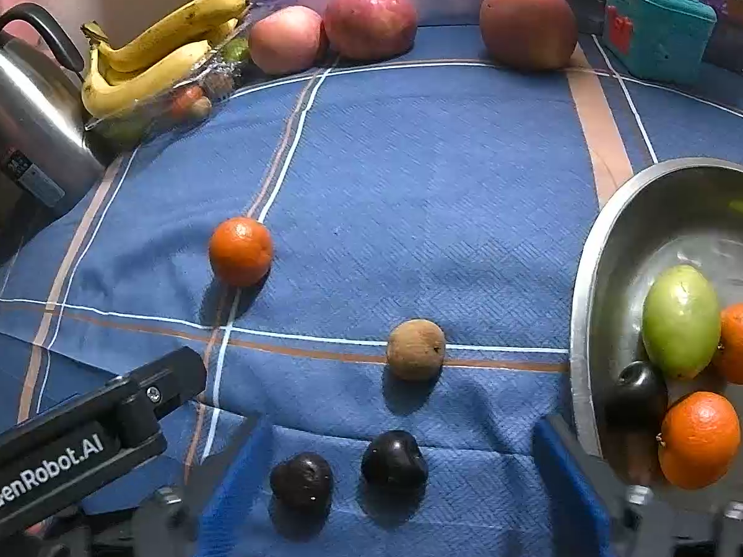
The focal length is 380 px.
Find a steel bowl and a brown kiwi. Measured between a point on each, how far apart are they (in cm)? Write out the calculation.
Steel bowl: at (594, 275), depth ≈ 13.4 cm
Brown kiwi: at (415, 349), depth ≈ 14.9 cm
Offset in the image plane ≈ 7.5 cm
Depth offset = 14.9 - 13.4 = 1.5 cm
Distance = √(offset in the image plane² + depth offset²) = √(7.5² + 1.5²) = 7.6 cm
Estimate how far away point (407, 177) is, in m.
0.206
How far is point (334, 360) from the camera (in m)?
0.174
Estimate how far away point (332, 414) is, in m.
0.164
